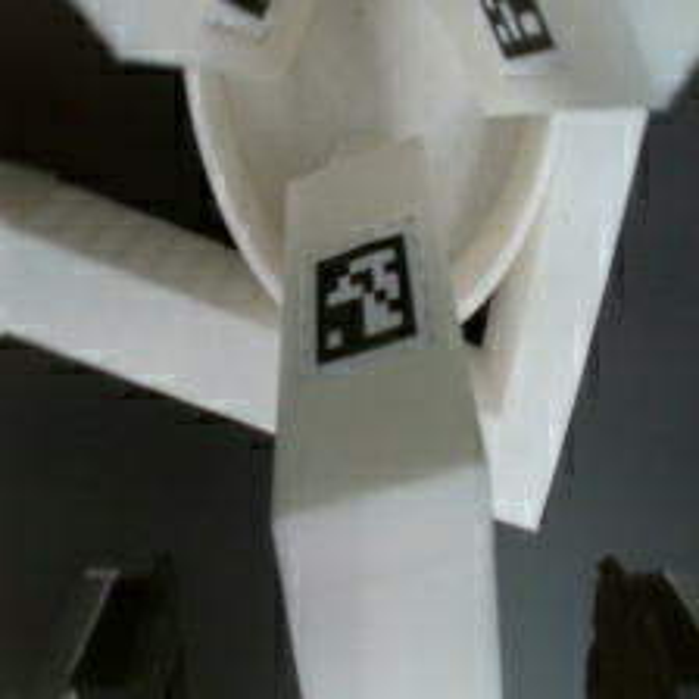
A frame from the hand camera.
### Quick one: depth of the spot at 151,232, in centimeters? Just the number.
16.4

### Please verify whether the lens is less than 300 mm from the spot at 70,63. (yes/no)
Yes.

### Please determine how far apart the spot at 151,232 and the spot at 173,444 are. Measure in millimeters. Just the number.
51

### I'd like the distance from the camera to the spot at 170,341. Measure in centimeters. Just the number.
14.7

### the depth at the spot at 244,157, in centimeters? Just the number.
15.1

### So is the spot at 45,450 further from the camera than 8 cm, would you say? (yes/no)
Yes.

